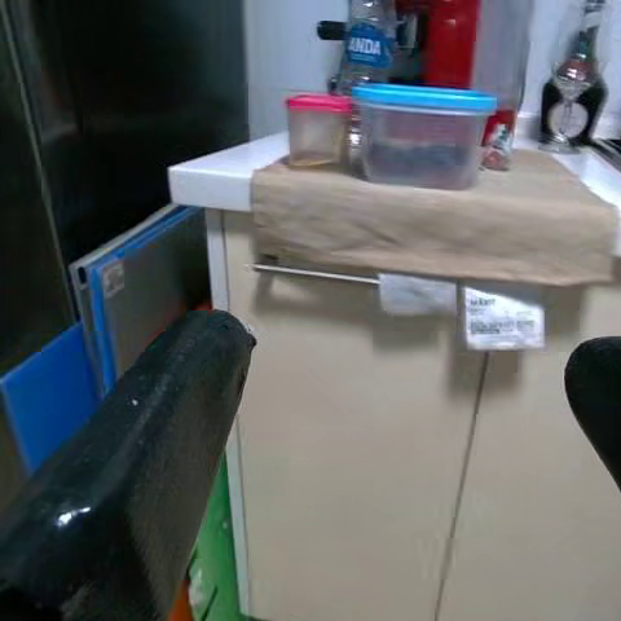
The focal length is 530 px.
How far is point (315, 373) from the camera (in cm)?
60.2
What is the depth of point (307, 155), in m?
0.53
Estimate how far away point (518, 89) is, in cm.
81.4
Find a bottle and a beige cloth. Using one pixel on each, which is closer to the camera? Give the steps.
Bottle: at (366, 47), depth ≈ 64.9 cm
Beige cloth: at (431, 214), depth ≈ 48.5 cm
Depths: 48.5 < 64.9
Answer: beige cloth
